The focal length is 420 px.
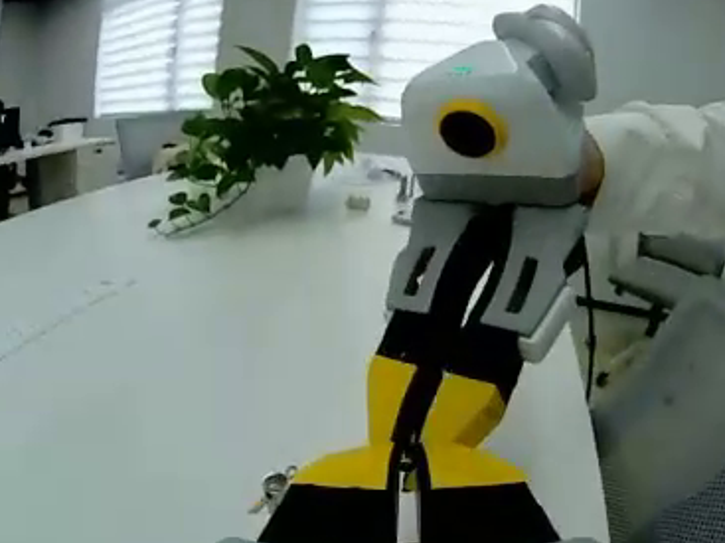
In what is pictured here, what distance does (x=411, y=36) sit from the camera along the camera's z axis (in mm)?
2164

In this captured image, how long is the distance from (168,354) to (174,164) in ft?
4.20

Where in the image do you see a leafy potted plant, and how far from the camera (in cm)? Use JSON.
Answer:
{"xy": [267, 135], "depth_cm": 77.6}

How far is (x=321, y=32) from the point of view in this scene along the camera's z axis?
233.4 centimetres

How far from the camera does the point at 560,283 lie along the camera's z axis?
14.7 cm

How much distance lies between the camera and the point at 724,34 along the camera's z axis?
4.635 feet

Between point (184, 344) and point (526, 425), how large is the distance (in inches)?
13.23

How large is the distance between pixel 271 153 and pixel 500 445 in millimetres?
665

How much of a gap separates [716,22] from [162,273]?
2809mm

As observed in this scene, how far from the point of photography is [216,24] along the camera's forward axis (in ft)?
8.60

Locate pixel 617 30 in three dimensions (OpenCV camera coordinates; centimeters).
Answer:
(137.8, -133.6, 171.5)

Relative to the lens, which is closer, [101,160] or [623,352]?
[623,352]

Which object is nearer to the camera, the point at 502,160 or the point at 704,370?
the point at 502,160

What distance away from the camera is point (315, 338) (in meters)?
0.44

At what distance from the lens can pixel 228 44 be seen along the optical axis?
2.55m

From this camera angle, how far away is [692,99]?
1651 mm

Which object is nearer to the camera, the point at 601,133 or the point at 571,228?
the point at 571,228

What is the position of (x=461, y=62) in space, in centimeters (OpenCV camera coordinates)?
(3.7, -8.1, 14.4)
